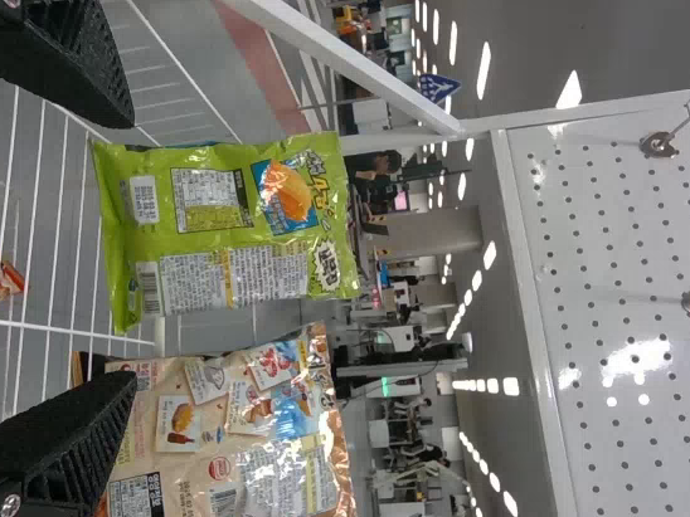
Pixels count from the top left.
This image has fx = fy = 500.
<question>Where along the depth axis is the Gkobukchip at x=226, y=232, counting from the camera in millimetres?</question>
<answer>426mm</answer>
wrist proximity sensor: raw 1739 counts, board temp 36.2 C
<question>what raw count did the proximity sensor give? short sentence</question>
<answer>The proximity sensor read 1739 counts.</answer>
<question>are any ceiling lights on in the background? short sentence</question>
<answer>Yes, several ceiling lights are on.</answer>
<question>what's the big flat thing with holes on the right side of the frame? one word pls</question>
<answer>Pegboard</answer>
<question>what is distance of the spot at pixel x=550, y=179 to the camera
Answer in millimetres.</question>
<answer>458mm</answer>
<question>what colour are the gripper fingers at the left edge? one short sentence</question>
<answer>The gripper fingers are black.</answer>
